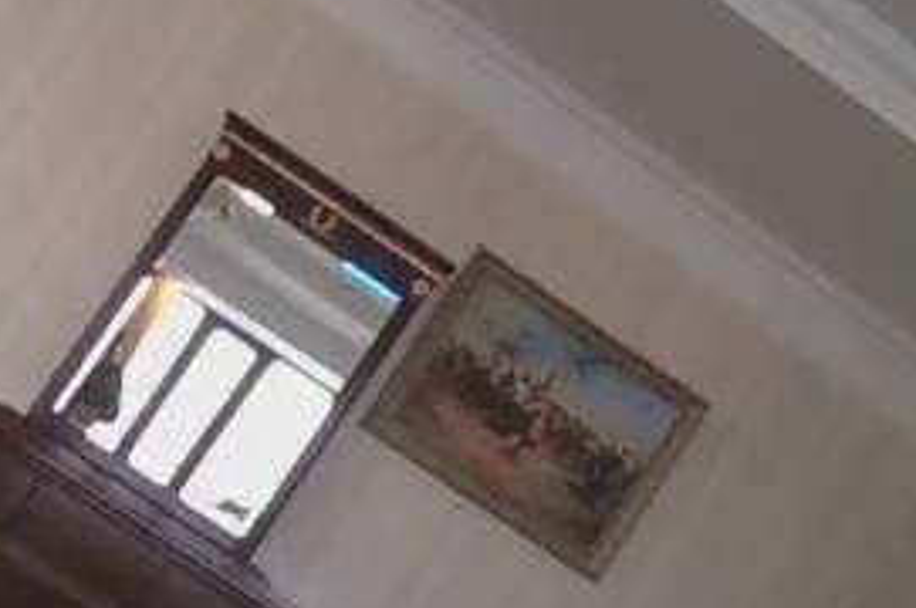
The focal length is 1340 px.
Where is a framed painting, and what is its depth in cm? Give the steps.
Location: (552, 423)
Opposite edges: (419, 335), (651, 492)
Size in the image = √((651 - 419)² + (492 - 335)²) = 280 px
Physical size ≈ 79.9 cm
Distance = focal length × physical size / size in the image = 1340 × 79.9 / 280 = 382.4 cm
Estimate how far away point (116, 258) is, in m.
3.606
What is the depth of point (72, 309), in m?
3.582
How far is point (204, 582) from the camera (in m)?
3.158
